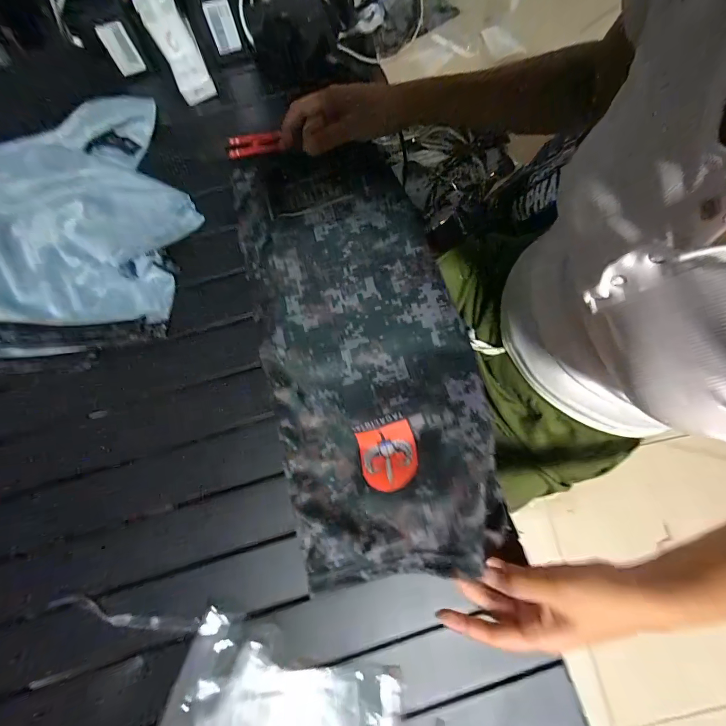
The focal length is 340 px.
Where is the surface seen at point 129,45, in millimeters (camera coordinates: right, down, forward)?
(-285, -388, 409)

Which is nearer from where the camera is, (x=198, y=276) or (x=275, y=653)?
(x=275, y=653)

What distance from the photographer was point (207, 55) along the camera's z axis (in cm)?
43.7

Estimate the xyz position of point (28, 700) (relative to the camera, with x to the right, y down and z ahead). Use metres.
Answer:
(-0.306, 0.310, 0.307)

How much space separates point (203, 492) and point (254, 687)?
0.175 m

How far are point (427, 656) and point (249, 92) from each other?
2.395 ft

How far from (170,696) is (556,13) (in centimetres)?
176.5

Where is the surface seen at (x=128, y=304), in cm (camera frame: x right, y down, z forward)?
(-26.4, -6.6, 37.7)

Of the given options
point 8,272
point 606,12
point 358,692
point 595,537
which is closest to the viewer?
point 358,692

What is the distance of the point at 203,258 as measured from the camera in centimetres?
39.1

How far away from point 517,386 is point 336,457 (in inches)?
9.45

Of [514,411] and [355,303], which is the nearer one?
[355,303]

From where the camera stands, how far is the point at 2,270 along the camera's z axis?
0.366 meters

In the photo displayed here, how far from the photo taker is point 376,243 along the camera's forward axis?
381mm

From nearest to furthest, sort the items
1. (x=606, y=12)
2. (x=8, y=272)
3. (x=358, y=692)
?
(x=358, y=692) → (x=8, y=272) → (x=606, y=12)

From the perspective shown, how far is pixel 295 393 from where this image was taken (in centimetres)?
35.3

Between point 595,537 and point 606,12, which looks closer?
point 595,537

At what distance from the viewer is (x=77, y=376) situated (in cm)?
36.2

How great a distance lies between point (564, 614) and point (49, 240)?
0.608 m

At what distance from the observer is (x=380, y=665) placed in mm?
306

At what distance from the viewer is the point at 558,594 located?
24.8 cm

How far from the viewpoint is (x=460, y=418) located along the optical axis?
31.3 centimetres

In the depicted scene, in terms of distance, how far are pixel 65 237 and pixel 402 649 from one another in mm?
548
